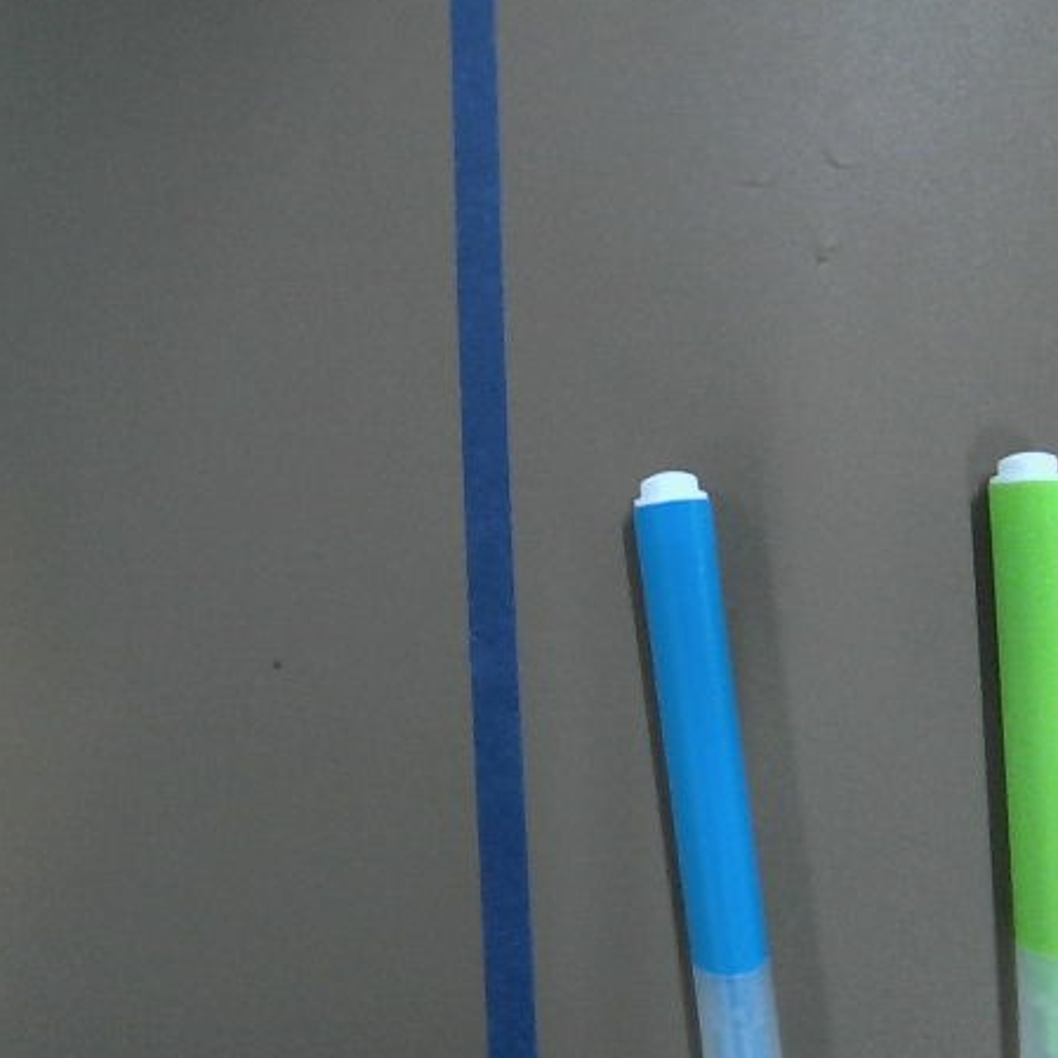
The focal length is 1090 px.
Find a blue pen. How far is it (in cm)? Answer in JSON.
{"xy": [675, 517], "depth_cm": 21.7}
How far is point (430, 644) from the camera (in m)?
0.231
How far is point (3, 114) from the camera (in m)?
0.246
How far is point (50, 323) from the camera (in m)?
0.241
